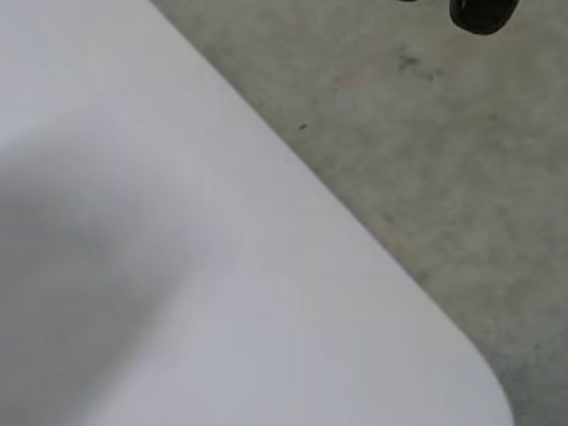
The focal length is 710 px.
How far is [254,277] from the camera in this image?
371 mm

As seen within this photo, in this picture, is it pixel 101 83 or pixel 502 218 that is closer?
pixel 101 83

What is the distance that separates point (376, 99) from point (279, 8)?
0.10 m

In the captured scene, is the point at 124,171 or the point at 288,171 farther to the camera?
the point at 288,171

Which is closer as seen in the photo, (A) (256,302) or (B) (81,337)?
(B) (81,337)

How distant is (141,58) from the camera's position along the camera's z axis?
45.5 cm

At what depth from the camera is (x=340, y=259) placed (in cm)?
48.1

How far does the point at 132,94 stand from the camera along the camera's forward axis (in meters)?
0.41

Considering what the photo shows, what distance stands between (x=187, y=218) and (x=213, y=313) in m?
0.06

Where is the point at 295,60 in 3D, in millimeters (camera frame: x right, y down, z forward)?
(8, -114, 528)

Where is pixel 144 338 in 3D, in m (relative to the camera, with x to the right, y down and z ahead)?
(-0.053, 0.048, 0.269)

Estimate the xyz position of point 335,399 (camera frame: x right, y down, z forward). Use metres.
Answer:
(0.024, 0.090, 0.356)

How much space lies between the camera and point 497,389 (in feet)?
1.84

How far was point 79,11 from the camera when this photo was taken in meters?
0.43

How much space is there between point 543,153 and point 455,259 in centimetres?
10.2

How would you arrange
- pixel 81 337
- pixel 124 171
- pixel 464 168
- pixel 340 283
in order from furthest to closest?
pixel 464 168
pixel 340 283
pixel 124 171
pixel 81 337

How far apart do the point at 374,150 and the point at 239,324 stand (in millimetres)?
251

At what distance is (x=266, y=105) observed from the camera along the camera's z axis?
542 millimetres

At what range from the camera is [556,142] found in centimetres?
51.8

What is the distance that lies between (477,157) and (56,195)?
338 millimetres

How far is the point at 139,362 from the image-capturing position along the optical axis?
0.26 m

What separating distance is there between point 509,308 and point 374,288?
0.14 metres

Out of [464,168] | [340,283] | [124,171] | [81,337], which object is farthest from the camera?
[464,168]
